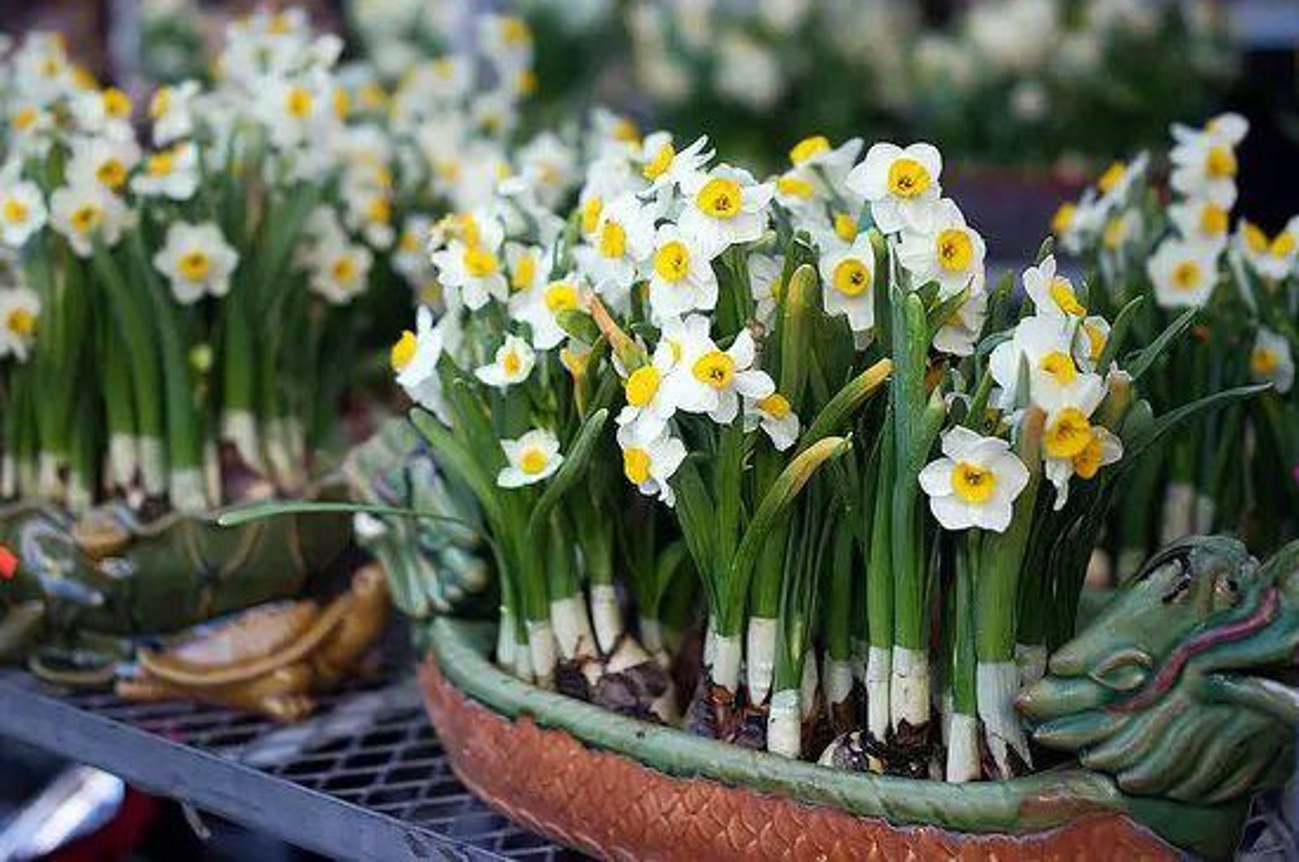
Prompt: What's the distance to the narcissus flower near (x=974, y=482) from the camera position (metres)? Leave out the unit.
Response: 0.917

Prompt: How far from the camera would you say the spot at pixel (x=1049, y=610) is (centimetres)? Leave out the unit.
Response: 97.5

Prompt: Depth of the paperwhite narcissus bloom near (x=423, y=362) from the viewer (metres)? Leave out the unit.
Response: 1.053

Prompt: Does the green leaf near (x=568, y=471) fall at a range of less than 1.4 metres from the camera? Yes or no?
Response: yes

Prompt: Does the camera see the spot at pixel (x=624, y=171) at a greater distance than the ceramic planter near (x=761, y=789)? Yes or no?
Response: yes

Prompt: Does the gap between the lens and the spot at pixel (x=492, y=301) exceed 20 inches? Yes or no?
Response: yes

